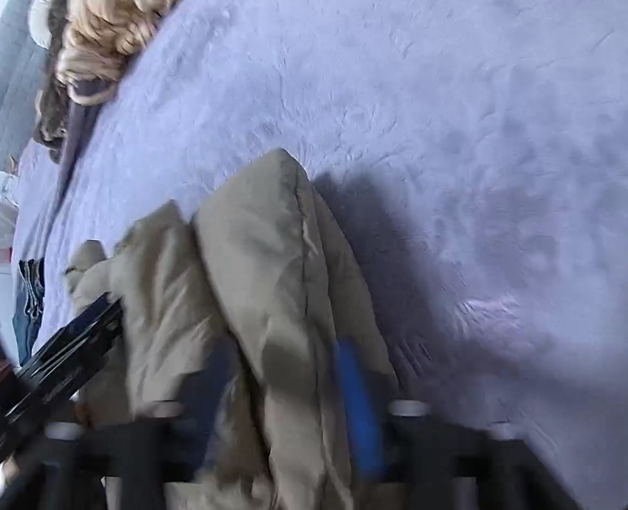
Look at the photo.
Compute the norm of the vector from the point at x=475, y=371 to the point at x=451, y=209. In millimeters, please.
approx. 90mm
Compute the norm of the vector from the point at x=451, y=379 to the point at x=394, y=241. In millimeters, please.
approx. 87mm
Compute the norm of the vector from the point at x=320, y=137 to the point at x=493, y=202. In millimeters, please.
approx. 135mm
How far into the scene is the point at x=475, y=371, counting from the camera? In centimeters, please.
approx. 15.8cm
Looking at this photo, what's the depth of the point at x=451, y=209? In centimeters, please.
approx. 18.0cm
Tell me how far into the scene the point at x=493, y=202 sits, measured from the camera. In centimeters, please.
approx. 16.6cm
